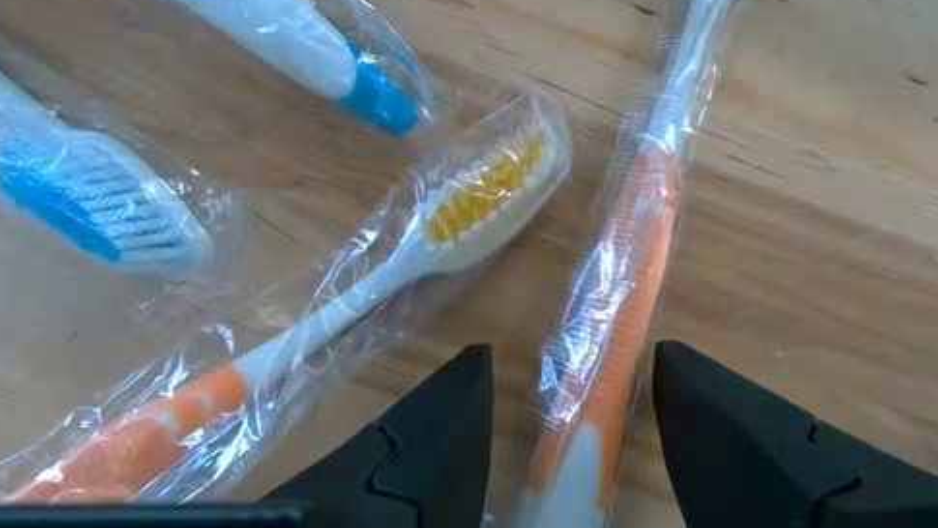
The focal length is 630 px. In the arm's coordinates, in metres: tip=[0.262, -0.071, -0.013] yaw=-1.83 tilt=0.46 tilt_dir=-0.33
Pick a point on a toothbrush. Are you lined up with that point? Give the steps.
Toothbrush: at (70, 176)
Going straight down, the gripper lands at: (583, 363)
Offset right in the picture ≈ -0.081 m
Offset up in the picture ≈ 0.029 m
Picture right, in the arm's axes = (cos(yaw), sin(yaw)) = (cos(-1.83), sin(-1.83)) = (-0.256, -0.967)
Picture up, in the arm's axes = (-sin(yaw), cos(yaw)) = (0.967, -0.256)
Move = offset right × picture right + offset up × picture up = -0.081 × (-0.256, -0.967) + 0.029 × (0.967, -0.256) = (0.049, 0.071) m
Target = tip + move = (0.262, -0.071) + (0.049, 0.071) = (0.311, 0.000) m
Length of the move = √(0.049² + 0.071²) = 0.086 m
Lined up (within 0.02 m)? 0.086 ≥ 0.02, so no
